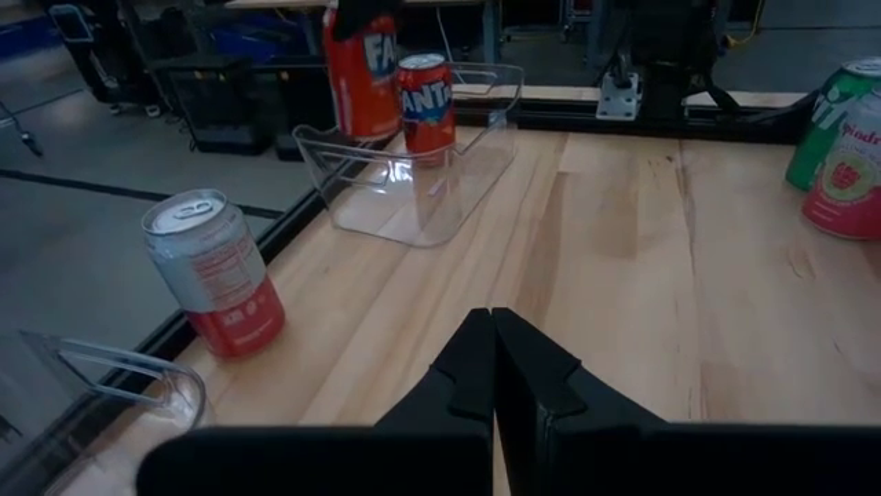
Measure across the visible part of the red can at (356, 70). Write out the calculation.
Actual span ≈ 6.0 cm
Edges: (329, 72), (395, 68)
Span in the image = √((395 - 329)² + (72 - 68)²) = 66 px
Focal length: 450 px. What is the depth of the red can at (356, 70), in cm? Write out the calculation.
Depth = focal length × actual span / span in the image = 450 × 6.0 / 66 = 40.9 cm
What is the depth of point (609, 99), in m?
0.620
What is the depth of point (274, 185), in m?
2.350
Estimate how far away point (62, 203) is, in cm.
238.7
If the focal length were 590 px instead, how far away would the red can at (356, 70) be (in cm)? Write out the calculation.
Depth = focal length × actual span / span in the image = 590 × 6.0 / 66 = 53.6 cm
